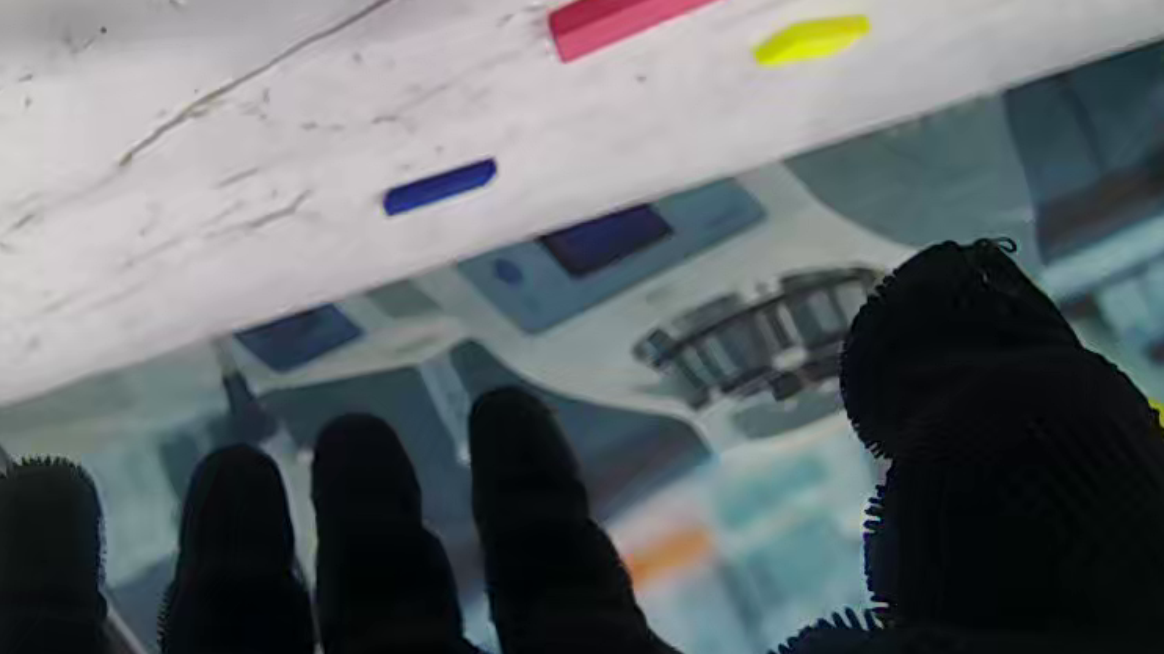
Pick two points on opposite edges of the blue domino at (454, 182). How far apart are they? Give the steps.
True size ~ 4.3 cm
Edge pixels: (383, 205), (497, 170)
Size in the image = sqrt((497 - 383)**2 + (205 - 170)**2) = 119 px
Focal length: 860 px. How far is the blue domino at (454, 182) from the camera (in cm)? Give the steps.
Distance = focal length * true size / size in the image = 860 * 4.3 / 119 = 31.1 cm
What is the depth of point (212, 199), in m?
0.230
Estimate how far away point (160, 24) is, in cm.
13.4
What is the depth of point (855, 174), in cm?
86.8
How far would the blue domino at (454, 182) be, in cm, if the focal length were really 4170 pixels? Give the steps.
Distance = focal length * true size / size in the image = 4170 * 4.3 / 119 = 150.7 cm
